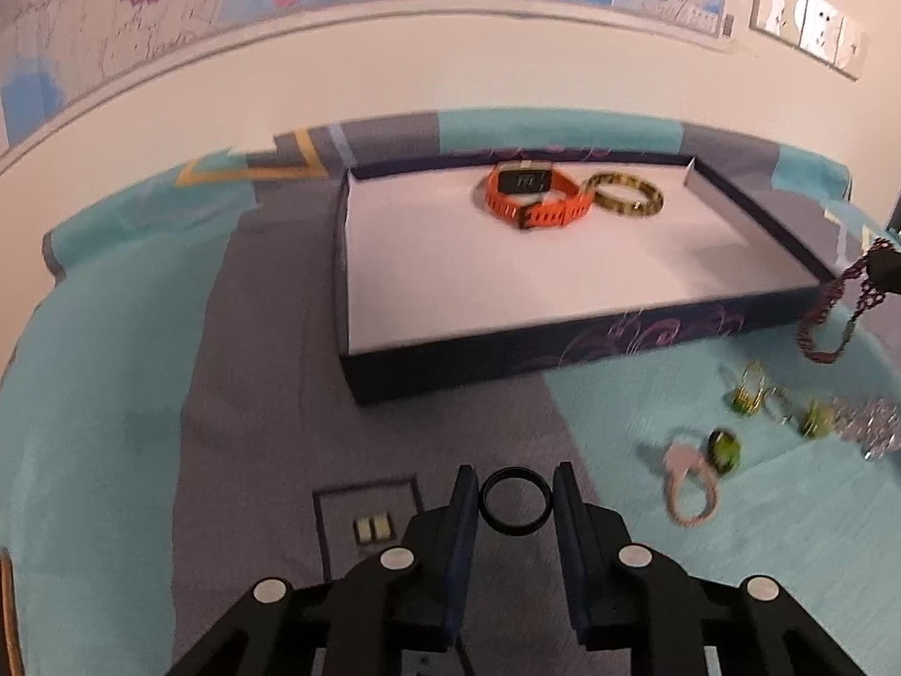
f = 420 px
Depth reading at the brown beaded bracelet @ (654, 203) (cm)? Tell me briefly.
Its depth is about 28.6 centimeters.

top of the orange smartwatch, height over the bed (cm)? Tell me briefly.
It reaches 2.2 centimeters.

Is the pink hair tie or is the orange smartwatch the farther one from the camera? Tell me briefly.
The orange smartwatch.

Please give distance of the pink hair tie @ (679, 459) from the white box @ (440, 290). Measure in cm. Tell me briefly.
Approximately 14.1 centimeters.

